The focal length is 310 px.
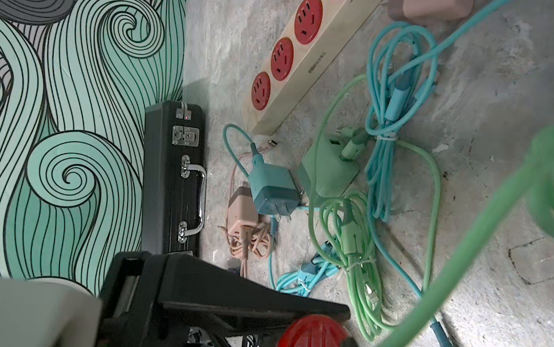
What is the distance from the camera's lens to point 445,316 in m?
0.19

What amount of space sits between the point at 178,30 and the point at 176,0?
57mm

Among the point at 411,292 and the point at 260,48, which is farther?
the point at 260,48

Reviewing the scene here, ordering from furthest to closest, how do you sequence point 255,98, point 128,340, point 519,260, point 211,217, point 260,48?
point 211,217 > point 260,48 > point 255,98 > point 519,260 > point 128,340

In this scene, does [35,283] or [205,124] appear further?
[205,124]

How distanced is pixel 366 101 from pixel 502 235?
5.09 inches

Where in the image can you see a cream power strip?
(312,25)

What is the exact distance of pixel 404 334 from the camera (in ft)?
0.29

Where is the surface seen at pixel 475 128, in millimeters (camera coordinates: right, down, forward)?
(119, -25, 175)

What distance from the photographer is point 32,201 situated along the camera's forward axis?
61.1 centimetres

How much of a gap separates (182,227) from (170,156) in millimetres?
114

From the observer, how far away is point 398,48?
221 millimetres

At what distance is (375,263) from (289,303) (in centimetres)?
12.0

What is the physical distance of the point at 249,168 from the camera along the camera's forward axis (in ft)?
1.34

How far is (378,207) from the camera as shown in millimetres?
223

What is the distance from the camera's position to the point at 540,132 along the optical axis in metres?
0.15

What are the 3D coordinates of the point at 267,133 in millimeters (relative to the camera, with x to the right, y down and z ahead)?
(-9, -42, 357)

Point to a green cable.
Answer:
(427, 283)

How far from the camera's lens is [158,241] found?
0.54m
